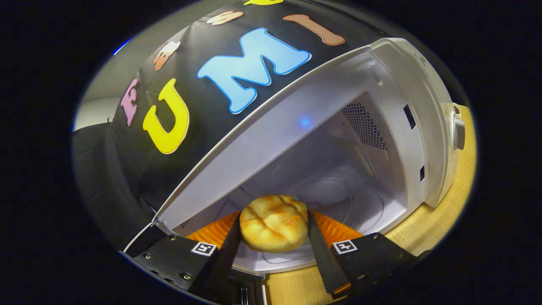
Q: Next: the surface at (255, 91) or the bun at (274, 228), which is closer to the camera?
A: The bun at (274, 228), it seems.
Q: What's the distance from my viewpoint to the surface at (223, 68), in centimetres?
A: About 36.0 centimetres from the camera.
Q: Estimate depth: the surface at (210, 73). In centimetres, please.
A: 36.7 centimetres from the camera.
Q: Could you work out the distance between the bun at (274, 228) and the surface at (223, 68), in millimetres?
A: About 529 millimetres apart.
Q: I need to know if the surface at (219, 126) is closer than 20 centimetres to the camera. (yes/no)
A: no
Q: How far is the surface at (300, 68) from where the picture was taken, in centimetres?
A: Depth: 35.5 centimetres.
